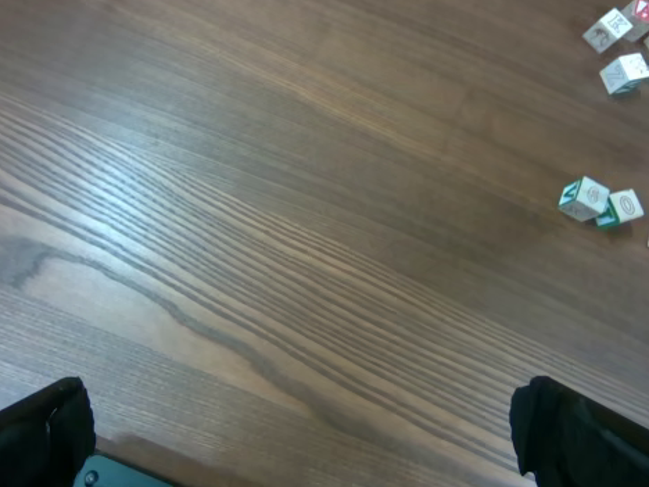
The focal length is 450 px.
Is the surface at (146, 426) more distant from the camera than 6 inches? Yes.
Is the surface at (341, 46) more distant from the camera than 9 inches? Yes.
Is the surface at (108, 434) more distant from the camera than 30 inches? No.
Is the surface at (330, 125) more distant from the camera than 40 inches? No.
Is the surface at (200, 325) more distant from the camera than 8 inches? Yes.
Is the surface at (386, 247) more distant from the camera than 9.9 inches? Yes.
